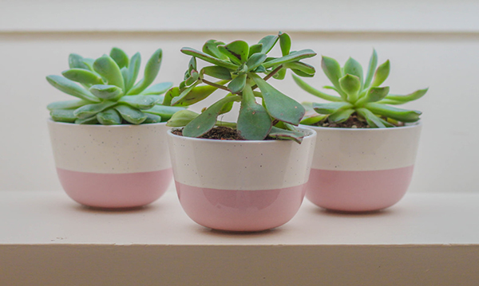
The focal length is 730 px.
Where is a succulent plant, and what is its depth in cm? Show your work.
Location: (241, 89)
Edge pixels: (164, 97), (313, 75)
Apparent size = √((313 - 164)² + (97 - 75)²) = 151 px
Real size ≈ 10.1 cm
Depth = focal length · real size / apparent size = 730 · 10.1 / 151 = 48.8 cm
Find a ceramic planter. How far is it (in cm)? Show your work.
Location: (240, 181)
Edge pixels: (175, 181), (307, 179)
Apparent size = √((307 - 175)² + (181 - 179)²) = 132 px
Real size ≈ 8.9 cm
Depth = focal length · real size / apparent size = 730 · 8.9 / 132 = 49.2 cm
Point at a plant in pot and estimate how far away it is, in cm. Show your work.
Location: (256, 135)
Edge pixels: (239, 230), (242, 41)
Apparent size = √((242 - 239)² + (230 - 41)²) = 189 px
Real size ≈ 12.8 cm
Depth = focal length · real size / apparent size = 730 · 12.8 / 189 = 49.4 cm
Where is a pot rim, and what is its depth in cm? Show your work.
Location: (203, 139)
Edge pixels: (168, 135), (315, 135)
Apparent size = 315 - 168 = 147 px
Real size ≈ 10.4 cm
Depth = focal length · real size / apparent size = 730 · 10.4 / 147 = 51.6 cm
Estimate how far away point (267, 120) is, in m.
0.478
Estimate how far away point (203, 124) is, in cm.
48.8
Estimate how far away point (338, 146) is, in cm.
55.1
